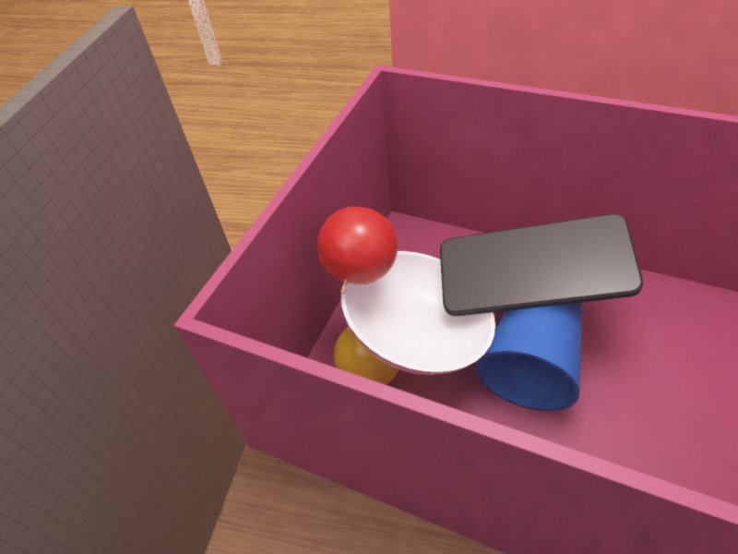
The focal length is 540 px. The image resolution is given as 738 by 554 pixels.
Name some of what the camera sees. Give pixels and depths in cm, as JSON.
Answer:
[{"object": "cup", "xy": [543, 343], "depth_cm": 39.0}, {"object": "phone", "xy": [540, 266], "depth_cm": 42.5}, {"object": "bowl", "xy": [414, 319], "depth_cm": 44.5}]

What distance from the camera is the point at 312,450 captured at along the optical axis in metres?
0.38

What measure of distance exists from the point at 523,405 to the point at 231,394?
0.23 m

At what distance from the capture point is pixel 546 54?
81.6cm

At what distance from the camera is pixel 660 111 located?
0.40 m

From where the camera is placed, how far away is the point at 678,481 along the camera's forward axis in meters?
0.39

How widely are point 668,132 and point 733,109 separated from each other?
534mm

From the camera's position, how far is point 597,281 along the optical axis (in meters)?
0.41

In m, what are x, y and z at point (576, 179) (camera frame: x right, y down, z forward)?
(0.182, -0.086, 0.477)

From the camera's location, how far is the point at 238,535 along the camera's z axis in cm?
39.7

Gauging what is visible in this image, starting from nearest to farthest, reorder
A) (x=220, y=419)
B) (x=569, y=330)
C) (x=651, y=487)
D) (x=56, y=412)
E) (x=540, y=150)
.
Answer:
(x=651, y=487) < (x=569, y=330) < (x=540, y=150) < (x=56, y=412) < (x=220, y=419)

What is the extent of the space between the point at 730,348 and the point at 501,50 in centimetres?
55.7

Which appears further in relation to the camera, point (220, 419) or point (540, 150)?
point (220, 419)

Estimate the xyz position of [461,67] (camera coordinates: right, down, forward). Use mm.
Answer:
(147, -332, 861)

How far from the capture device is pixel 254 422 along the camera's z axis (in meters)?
0.39

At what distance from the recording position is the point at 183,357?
0.72 metres

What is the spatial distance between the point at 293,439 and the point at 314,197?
17.9 cm

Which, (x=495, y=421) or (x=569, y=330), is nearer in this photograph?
(x=569, y=330)
